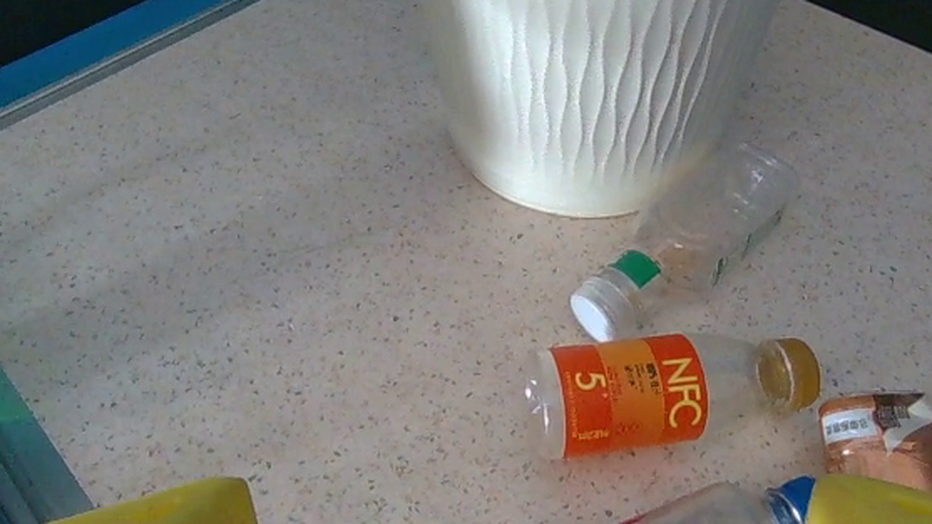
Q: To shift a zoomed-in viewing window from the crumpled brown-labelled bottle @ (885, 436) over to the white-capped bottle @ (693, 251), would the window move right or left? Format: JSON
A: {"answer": "left"}
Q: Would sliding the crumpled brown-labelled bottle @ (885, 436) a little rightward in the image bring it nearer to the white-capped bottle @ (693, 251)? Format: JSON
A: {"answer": "no"}
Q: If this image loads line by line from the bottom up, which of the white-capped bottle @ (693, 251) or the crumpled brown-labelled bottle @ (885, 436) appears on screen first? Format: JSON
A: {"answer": "the crumpled brown-labelled bottle"}
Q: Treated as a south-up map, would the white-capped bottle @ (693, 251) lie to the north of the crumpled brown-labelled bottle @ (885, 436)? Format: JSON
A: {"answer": "no"}
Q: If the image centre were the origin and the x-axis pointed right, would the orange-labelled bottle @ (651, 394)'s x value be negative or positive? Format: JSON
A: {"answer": "positive"}
